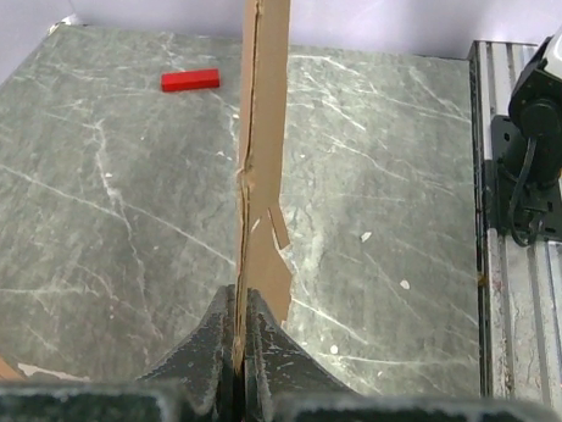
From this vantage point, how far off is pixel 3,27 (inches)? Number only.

29

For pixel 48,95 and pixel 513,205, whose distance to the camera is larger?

pixel 48,95

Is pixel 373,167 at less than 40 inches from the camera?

Yes

